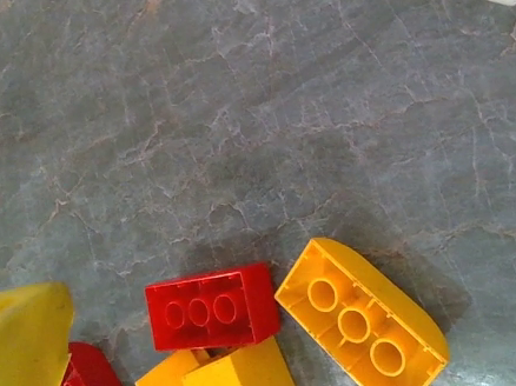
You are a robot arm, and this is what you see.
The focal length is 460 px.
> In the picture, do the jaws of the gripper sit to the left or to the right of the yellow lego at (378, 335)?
Left
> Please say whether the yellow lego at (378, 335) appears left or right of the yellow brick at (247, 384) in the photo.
Right
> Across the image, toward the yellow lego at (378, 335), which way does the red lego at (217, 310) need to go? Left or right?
Right
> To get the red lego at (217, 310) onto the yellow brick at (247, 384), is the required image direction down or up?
Down
